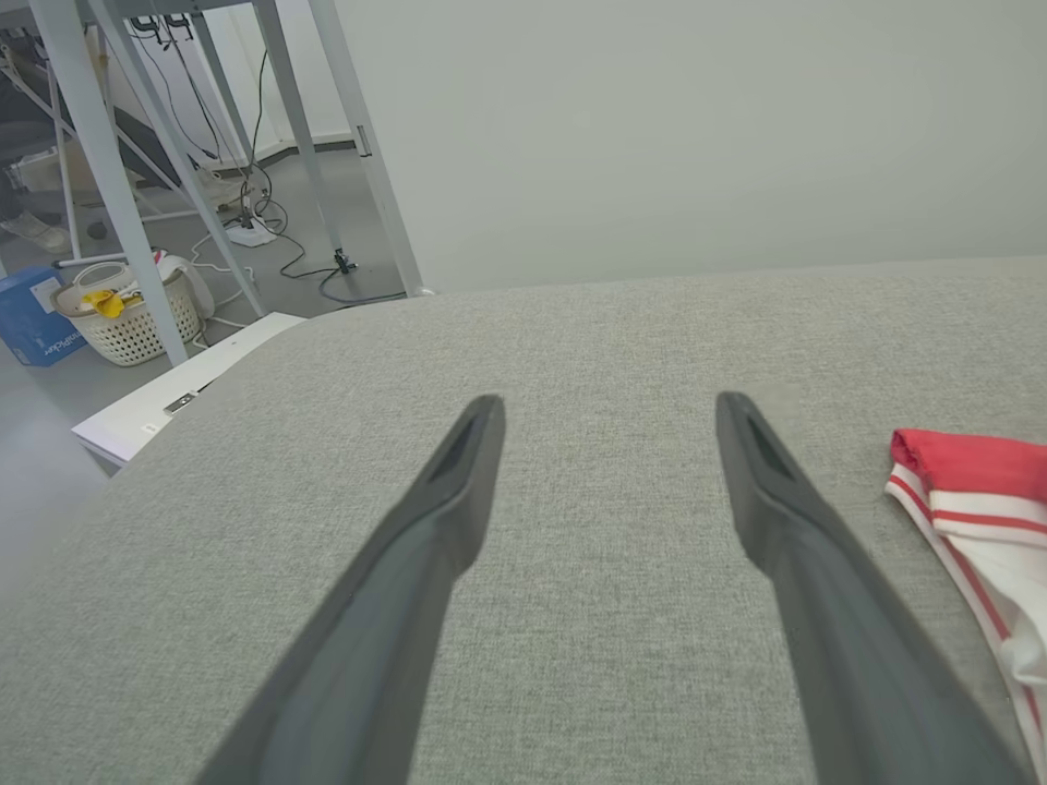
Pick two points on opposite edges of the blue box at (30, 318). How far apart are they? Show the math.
Real span ≈ 21.3 cm
Edges: (9, 276), (53, 363)
Apparent span = √((53 − 9)² + (363 − 276)²) = 97 px
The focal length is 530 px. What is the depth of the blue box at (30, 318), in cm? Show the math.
Distance = focal length × real span ÷ apparent span = 530 × 21.3 ÷ 97 = 116.4 cm
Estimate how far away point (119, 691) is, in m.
0.186
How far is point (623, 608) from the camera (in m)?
0.186
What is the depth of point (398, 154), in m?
0.584
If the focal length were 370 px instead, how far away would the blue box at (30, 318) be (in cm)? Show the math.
Distance = focal length × real span ÷ apparent span = 370 × 21.3 ÷ 97 = 81.2 cm
